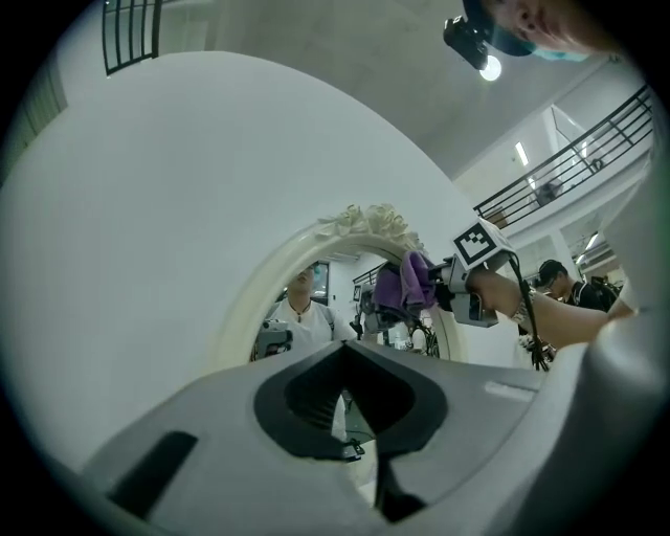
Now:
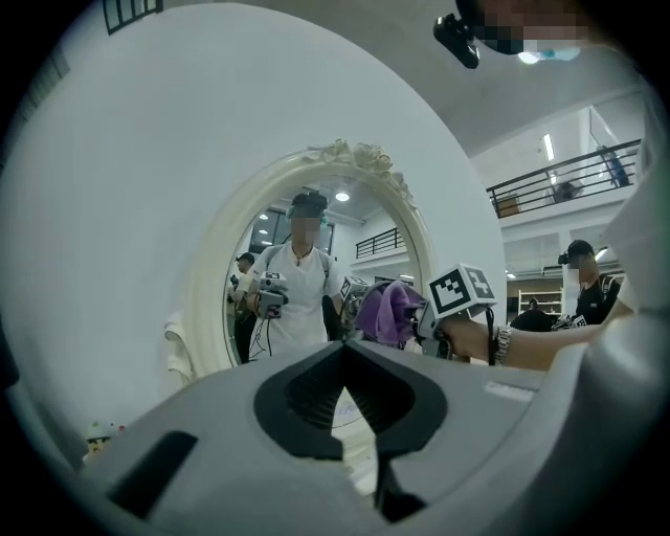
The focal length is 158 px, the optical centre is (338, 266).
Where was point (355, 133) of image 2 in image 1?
[363, 194]
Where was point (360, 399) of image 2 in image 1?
on the gripper
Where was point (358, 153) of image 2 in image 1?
[373, 218]
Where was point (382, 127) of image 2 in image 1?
[385, 178]
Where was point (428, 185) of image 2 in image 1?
[436, 233]
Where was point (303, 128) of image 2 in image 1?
[309, 193]
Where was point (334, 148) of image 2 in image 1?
[349, 218]
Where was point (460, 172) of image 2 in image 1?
[455, 206]
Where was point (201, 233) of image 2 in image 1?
[206, 348]
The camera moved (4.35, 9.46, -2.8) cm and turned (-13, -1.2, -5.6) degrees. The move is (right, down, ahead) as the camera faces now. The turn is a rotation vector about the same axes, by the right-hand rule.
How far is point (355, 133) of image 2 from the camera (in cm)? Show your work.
In image 1: (363, 194)
Lens distortion: too large to triangulate
Estimated depth ≈ 33.4 cm
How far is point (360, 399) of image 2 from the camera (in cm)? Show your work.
In image 1: it moves with the camera, so can't triangulate
Estimated depth ≈ 8.7 cm
